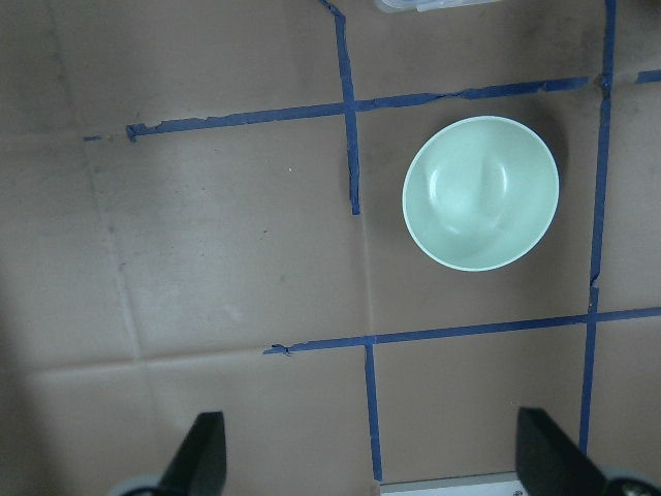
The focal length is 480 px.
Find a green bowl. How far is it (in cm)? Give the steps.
Location: (480, 183)
Edges: (403, 193), (558, 193)
Apparent size = 558 - 403 = 155 px
Actual size ≈ 13.3 cm
Distance = focal length × actual size / apparent size = 480 × 13.3 / 155 = 41.2 cm
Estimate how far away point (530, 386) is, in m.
0.528
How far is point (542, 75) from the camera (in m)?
0.435
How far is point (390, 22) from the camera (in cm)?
42.0
